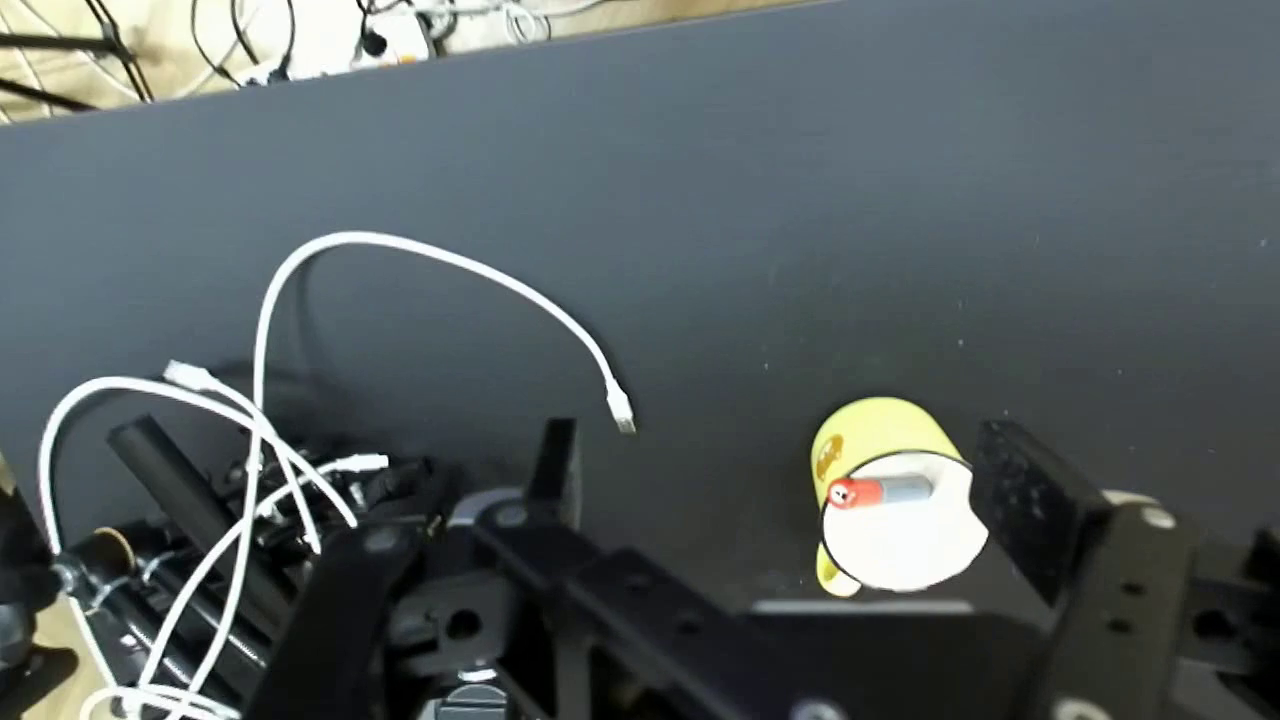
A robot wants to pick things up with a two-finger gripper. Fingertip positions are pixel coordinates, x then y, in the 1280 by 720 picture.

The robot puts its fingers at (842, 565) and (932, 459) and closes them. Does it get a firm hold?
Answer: No

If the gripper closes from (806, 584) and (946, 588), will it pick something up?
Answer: No

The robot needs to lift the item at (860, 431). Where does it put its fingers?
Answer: [[809, 494], [964, 493]]

